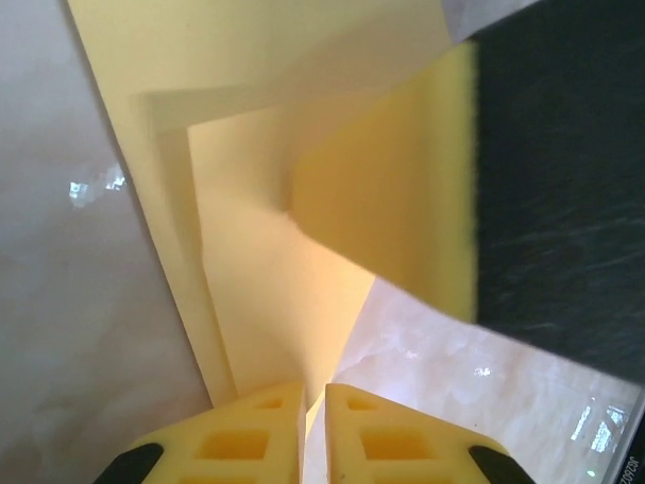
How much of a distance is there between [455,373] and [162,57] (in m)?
0.132

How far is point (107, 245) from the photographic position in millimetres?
71

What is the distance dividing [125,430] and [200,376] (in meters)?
0.016

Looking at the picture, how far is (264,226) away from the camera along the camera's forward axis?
9.1 cm

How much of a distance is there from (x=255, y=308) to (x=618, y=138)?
0.236 feet

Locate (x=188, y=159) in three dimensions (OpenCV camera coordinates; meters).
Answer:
(-0.025, -0.016, 0.079)

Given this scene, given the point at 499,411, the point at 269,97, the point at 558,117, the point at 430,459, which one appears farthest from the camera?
the point at 499,411

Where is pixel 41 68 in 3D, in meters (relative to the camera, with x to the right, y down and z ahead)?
(-0.043, -0.026, 0.063)

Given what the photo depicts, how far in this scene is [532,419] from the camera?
0.645ft

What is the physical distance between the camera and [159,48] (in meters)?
0.073

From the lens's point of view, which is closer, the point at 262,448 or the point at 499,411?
the point at 262,448

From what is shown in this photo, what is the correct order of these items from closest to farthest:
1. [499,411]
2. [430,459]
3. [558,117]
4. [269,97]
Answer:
[558,117] → [430,459] → [269,97] → [499,411]

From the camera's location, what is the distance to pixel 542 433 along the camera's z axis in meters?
0.206

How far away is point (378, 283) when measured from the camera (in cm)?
11.7

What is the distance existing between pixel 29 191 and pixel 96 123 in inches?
0.59

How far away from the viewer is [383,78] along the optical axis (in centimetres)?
11.1

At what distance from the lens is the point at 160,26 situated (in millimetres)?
73

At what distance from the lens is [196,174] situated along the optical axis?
8.0 cm

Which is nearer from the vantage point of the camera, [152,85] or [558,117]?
[558,117]

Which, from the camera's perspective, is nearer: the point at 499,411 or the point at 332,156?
the point at 332,156

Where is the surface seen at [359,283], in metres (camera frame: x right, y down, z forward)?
(0.010, 0.011, 0.112)

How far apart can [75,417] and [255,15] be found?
3.26 inches

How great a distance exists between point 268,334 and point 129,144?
0.161 feet
